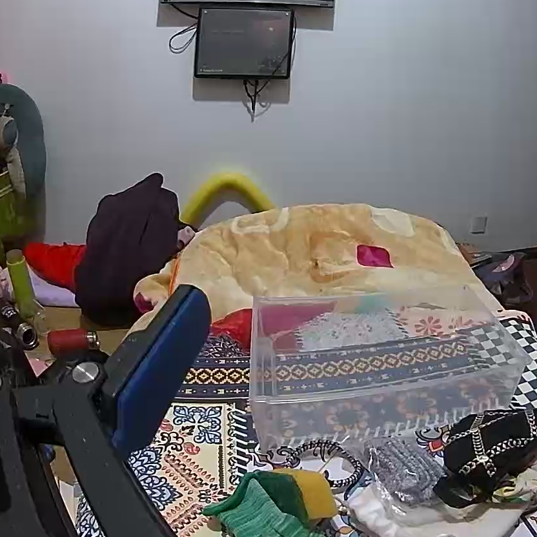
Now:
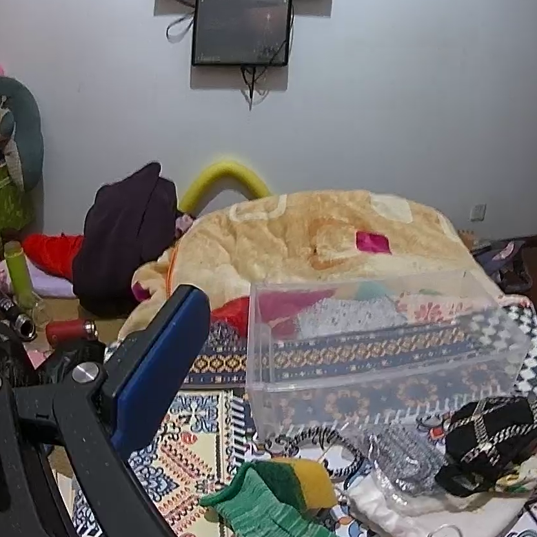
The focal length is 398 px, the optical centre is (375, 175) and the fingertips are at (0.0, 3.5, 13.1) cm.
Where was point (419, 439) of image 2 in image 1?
[419, 451]
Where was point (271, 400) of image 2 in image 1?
[273, 412]
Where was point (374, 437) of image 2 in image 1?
[374, 449]
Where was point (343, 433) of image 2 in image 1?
[343, 445]
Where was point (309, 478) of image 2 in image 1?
[311, 489]
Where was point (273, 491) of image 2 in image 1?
[275, 501]
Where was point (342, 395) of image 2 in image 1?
[343, 408]
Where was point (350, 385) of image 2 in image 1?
[351, 398]
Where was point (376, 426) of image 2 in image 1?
[376, 438]
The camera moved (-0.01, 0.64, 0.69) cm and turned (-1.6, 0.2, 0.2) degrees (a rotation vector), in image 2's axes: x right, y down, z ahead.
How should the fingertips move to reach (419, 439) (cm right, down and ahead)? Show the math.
In image 1: (419, 451)
Lens distortion: too large to triangulate
Depth ≈ 27.0 cm
Right of the camera ≈ 3.6 cm
Down from the camera ≈ 21.4 cm
Offset = (right, down, depth) - fingertips = (3.6, 21.4, 27.0) - (0.0, 3.5, 13.1) = (3.6, 17.9, 13.9) cm
If I closed now, would that point be between the fingertips? no
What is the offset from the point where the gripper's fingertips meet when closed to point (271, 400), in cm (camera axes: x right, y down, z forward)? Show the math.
In image 1: (273, 412)
Lens distortion: too large to triangulate
Depth ≈ 27.0 cm
Right of the camera ≈ -8.2 cm
Down from the camera ≈ 17.7 cm
Offset = (right, down, depth) - fingertips = (-8.2, 17.7, 27.0) - (0.0, 3.5, 13.1) = (-8.2, 14.2, 13.9) cm
If I closed now, would that point be between the fingertips? no
